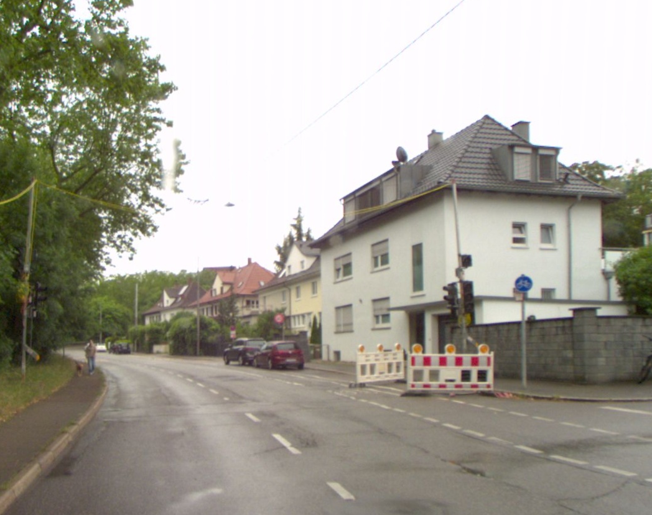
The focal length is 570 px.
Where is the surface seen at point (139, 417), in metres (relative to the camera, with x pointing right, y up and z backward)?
(-4.10, -3.46, -11.59)

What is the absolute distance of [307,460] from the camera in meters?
7.63

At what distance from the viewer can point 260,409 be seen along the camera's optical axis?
1297cm

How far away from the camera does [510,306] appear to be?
22.6 meters

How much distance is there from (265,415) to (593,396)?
7.59 meters

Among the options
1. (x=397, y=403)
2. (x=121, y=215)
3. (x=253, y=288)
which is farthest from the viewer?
(x=253, y=288)

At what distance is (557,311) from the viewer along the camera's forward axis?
23374 mm

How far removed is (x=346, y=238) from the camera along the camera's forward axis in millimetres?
34405

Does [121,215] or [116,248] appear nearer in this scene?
[121,215]

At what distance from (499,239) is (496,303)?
17.9 ft

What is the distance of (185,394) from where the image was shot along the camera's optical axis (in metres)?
16.3

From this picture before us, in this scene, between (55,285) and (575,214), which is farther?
(575,214)

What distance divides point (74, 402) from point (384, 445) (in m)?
8.26

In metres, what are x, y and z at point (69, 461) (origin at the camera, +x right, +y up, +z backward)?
(-3.60, -2.82, -7.12)

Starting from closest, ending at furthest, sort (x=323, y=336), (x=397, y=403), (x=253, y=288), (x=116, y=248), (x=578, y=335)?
(x=397, y=403)
(x=578, y=335)
(x=116, y=248)
(x=323, y=336)
(x=253, y=288)

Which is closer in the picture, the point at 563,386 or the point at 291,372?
the point at 563,386

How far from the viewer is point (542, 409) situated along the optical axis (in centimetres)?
1299

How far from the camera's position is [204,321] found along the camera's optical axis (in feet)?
176

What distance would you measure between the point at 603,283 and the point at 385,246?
9.57m

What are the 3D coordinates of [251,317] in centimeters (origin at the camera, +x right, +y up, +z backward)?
(-848, -645, -6120)

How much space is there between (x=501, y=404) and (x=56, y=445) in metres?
10.3

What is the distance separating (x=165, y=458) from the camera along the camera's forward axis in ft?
24.3

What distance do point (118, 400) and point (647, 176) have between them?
8199 centimetres
